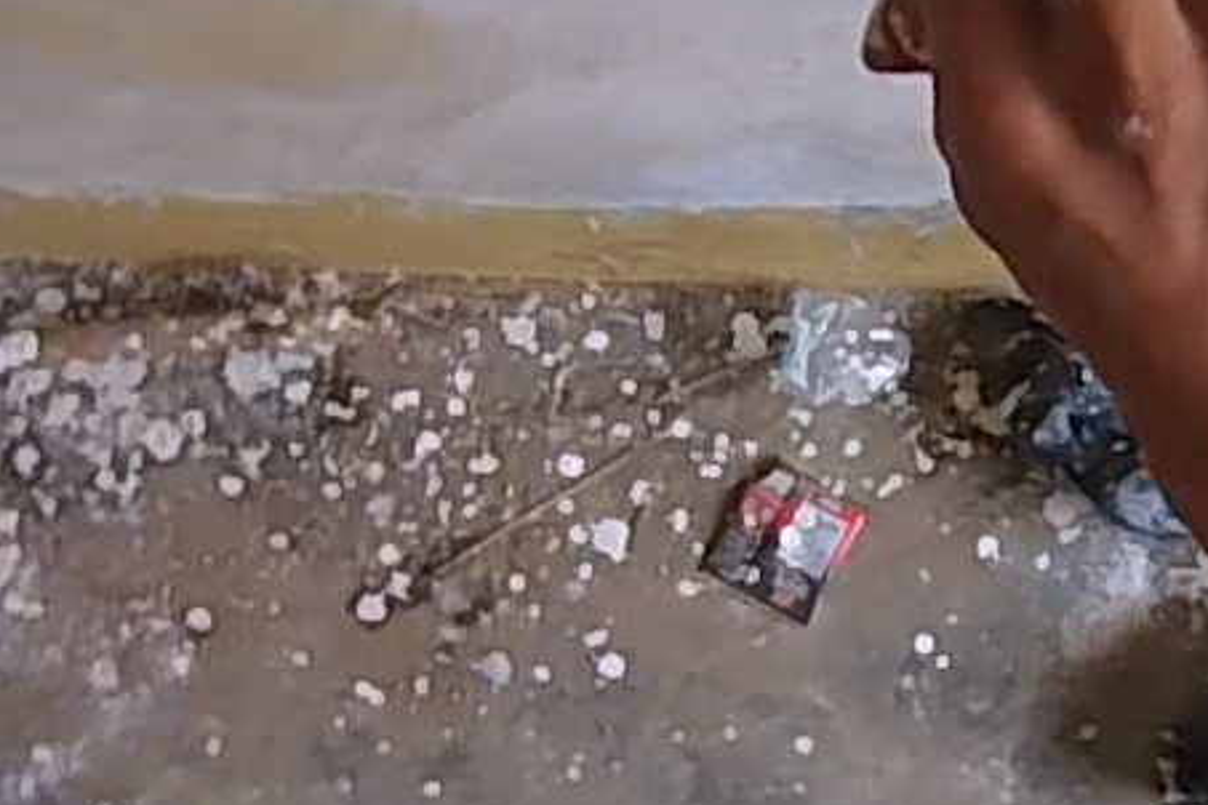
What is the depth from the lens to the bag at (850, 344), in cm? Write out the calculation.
Opposite edges: (775, 351), (912, 351)
Actual size parallel to the image plane ≈ 9.7 cm
Size in the image = 912 − 775 = 137 px
Focal length ≈ 1590 px
Depth = focal length × actual size / size in the image = 1590 × 9.7 / 137 = 112.6 cm
